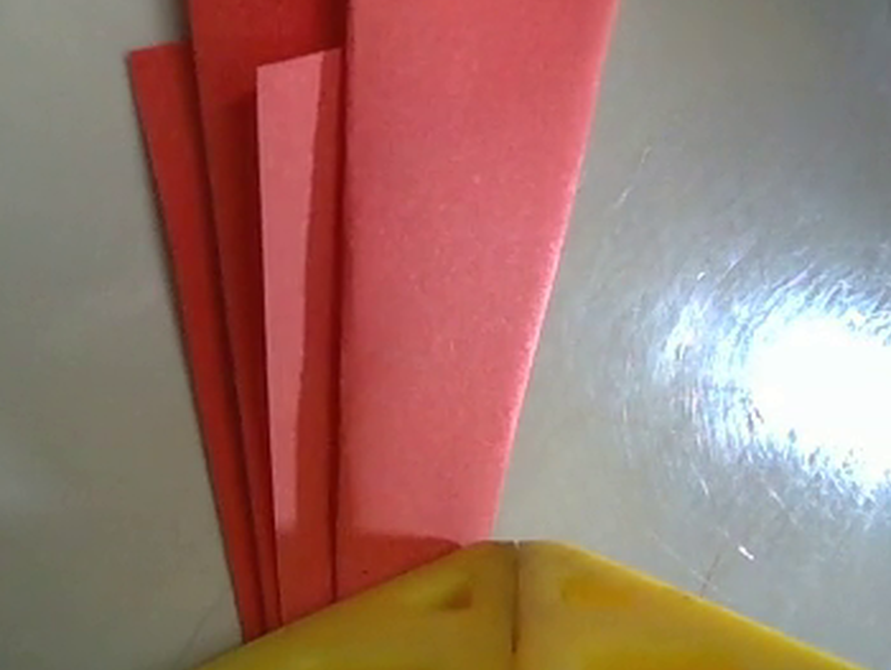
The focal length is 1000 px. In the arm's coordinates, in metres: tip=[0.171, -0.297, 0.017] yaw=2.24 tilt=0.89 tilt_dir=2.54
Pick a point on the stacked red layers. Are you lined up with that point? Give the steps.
Stacked red layers: at (451, 123)
Where the gripper would land, going straight down: (484, 580)
Error right in the image ≈ -0.005 m
Error up in the image ≈ 0.045 m
Image right, in the arm's axes = (cos(yaw), sin(yaw)) = (cos(2.24), sin(2.24)) = (-0.620, 0.784)
Image up, in the arm's axes = (-sin(yaw), cos(yaw)) = (-0.784, -0.620)
Move = error right × image right + error up × image up = -0.005 × (-0.620, 0.784) + 0.045 × (-0.784, -0.620) = (-0.032, -0.032) m
Target = tip + move = (0.171, -0.297) + (-0.032, -0.032) = (0.139, -0.329) m
Length of the move = √((-0.032)² + (-0.032)²) = 0.045 m
Lined up (within 0.02 m)? 0.045 ≥ 0.02, so no
